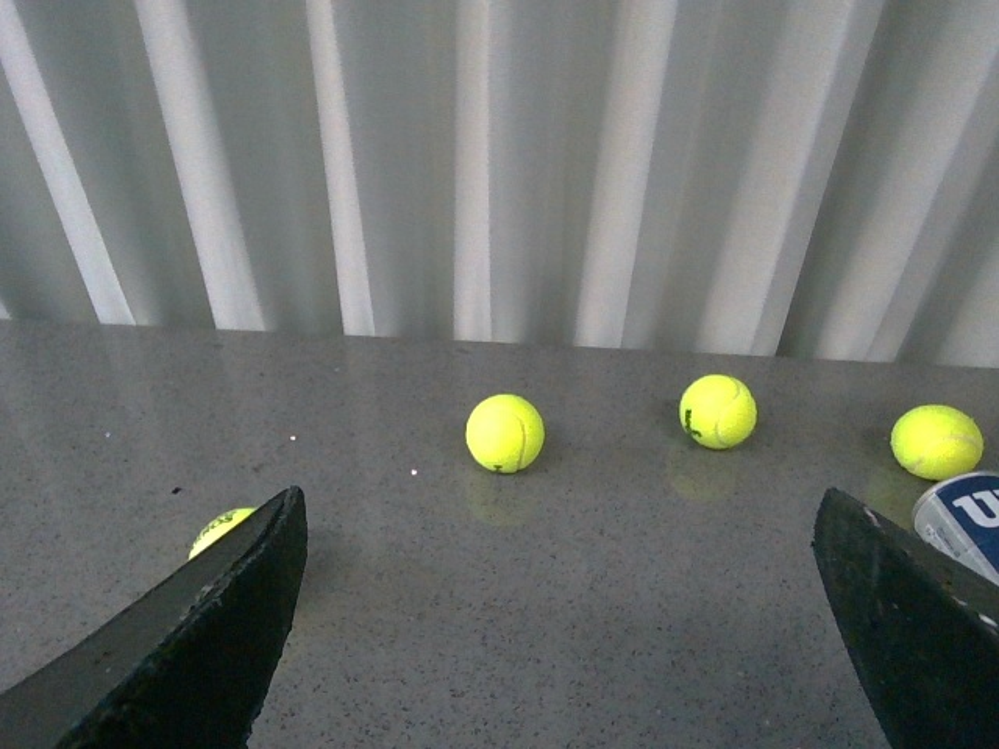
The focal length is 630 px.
To center the can at pixel (956, 515) on the tool axis, the gripper moves 29.0 cm right and 20.7 cm down.
Only counting the approach direction, the can at pixel (956, 515) is forward of the fingertip plane by 22.8 cm.
